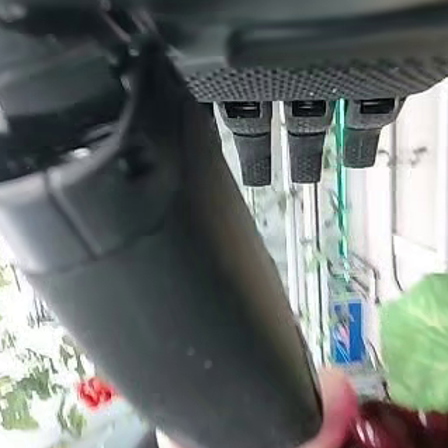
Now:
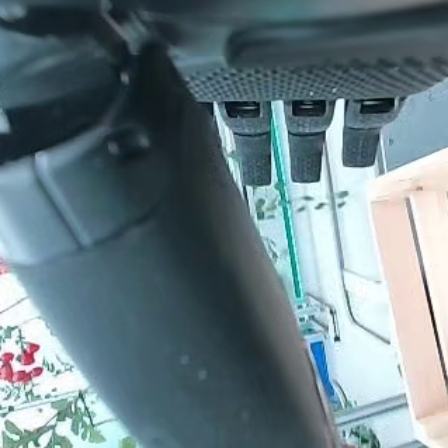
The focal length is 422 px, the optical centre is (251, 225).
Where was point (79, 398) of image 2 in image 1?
hidden
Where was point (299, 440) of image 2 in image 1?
on the gripper
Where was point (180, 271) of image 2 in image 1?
on the gripper
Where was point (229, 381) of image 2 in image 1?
on the gripper
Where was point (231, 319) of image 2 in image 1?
on the gripper
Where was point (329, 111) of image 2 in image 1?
on the gripper
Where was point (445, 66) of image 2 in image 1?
on the gripper
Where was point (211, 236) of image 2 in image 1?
on the gripper
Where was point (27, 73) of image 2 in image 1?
on the gripper
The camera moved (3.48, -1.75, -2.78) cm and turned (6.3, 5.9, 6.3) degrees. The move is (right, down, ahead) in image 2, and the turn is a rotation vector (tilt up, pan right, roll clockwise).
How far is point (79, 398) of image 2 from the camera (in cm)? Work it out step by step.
Same point in image 1: hidden, so can't triangulate
Depth by eye ≈ 102.1 cm
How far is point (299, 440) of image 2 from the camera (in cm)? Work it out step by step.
Same point in image 1: it moves with the camera, so can't triangulate
Depth by eye ≈ 8.3 cm
